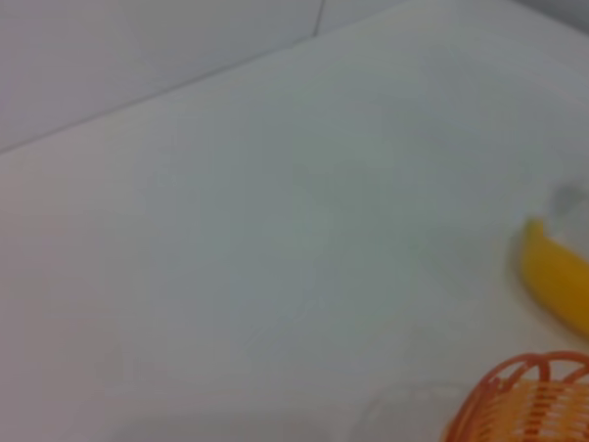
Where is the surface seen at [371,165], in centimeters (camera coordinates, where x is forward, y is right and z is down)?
(46.3, 6.0, -4.3)

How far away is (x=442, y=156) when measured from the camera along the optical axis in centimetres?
49.3

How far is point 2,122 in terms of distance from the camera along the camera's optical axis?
0.365m

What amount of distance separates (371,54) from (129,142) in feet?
0.967

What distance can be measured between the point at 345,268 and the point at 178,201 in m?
0.117

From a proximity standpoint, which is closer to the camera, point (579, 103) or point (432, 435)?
point (432, 435)

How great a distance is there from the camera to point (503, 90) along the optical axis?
0.608 m

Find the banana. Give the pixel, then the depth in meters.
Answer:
[566,285], 0.363 meters

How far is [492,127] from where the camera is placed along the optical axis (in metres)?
0.546

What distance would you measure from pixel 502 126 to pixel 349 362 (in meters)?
0.324

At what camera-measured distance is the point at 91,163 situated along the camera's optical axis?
0.400m

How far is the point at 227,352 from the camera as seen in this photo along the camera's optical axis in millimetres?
309

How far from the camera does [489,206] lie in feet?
1.490

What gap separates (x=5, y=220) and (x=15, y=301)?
6.3cm

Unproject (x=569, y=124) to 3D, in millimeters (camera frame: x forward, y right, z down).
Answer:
(581, 263, -92)

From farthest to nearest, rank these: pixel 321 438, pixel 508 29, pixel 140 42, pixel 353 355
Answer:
pixel 508 29, pixel 140 42, pixel 353 355, pixel 321 438

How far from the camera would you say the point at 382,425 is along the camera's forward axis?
296 millimetres

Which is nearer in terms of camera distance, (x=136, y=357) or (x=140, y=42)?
(x=136, y=357)
